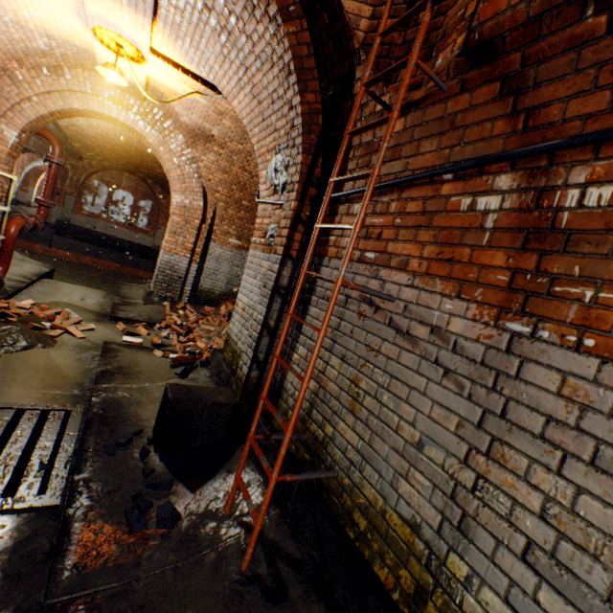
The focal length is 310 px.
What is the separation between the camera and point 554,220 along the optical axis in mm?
1309

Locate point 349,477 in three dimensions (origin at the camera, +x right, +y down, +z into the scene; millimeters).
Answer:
(278, 1115, 1998)

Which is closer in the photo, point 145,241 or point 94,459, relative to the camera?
point 94,459

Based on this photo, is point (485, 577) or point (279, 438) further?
point (279, 438)

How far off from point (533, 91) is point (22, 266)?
10.6 metres

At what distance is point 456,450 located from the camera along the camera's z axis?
4.83 feet

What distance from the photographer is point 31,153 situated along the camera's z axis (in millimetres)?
23375

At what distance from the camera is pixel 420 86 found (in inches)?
77.8

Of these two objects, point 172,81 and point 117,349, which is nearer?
point 117,349

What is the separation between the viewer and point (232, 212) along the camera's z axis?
850 cm

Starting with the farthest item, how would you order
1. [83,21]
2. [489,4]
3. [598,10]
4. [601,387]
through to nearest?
[83,21]
[489,4]
[598,10]
[601,387]

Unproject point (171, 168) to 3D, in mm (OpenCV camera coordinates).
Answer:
(-3315, -3410, 7551)

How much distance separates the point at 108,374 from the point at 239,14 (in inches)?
176

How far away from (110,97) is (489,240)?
8.31 meters

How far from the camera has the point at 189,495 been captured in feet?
7.91

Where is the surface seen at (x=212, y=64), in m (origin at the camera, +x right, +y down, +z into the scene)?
(-1.31, -3.35, 4.25)

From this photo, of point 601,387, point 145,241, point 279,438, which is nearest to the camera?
point 601,387

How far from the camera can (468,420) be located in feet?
4.77

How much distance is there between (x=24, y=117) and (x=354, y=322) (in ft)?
26.7

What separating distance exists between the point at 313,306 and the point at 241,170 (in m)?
6.37

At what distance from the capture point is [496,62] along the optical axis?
154 centimetres

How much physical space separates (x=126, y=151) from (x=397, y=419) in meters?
16.2

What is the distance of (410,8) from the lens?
7.01 feet
